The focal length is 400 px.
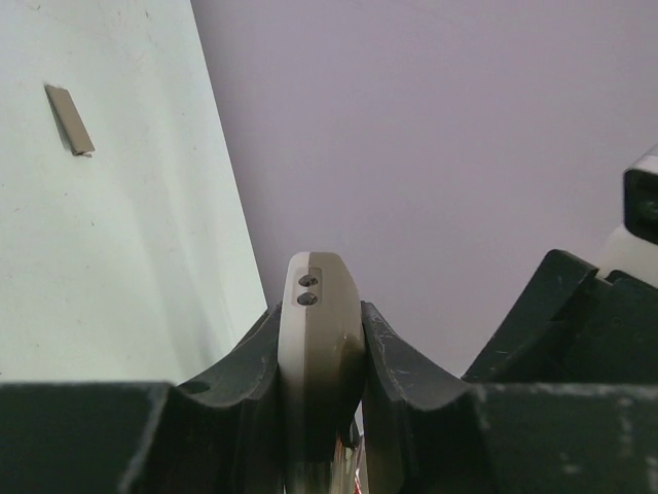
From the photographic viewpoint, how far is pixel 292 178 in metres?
0.77

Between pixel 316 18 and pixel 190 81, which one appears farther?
pixel 316 18

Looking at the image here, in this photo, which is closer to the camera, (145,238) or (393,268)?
(145,238)

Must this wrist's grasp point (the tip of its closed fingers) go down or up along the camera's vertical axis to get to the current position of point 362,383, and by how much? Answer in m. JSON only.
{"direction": "down", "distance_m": 0.018}

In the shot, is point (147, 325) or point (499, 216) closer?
point (147, 325)

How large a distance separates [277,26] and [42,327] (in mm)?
649

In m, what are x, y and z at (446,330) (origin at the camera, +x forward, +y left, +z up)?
(0.779, -0.222, -0.157)

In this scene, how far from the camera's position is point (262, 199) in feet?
2.58

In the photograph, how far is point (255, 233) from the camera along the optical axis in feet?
2.62

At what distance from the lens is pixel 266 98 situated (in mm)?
750

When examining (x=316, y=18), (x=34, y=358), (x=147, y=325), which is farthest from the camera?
(x=316, y=18)

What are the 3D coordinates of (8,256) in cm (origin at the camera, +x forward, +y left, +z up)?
(26.8, 21.8, -0.4)

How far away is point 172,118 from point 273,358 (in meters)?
0.52

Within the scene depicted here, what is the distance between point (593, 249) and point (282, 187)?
1.913 ft

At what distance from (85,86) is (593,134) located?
749mm

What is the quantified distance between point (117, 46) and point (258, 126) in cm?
33.8

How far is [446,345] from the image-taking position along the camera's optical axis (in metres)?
0.78

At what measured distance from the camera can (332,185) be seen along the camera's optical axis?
2.505ft

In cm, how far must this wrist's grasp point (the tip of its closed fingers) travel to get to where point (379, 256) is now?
63.2

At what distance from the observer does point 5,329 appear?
0.26 m

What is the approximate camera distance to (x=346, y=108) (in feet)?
2.41

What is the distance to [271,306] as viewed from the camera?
32.32 inches

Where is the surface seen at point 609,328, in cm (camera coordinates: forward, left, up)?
(17.8, -12.4, -3.5)

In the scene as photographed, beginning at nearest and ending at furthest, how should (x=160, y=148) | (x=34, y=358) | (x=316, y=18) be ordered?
(x=34, y=358) < (x=160, y=148) < (x=316, y=18)

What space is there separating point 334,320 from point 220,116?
75.1 centimetres

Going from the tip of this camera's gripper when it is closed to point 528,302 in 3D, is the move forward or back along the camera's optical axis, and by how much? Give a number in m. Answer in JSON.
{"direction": "forward", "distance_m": 0.044}

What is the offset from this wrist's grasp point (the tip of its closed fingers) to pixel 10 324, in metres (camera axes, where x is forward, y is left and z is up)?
(0.112, 0.209, -0.031)
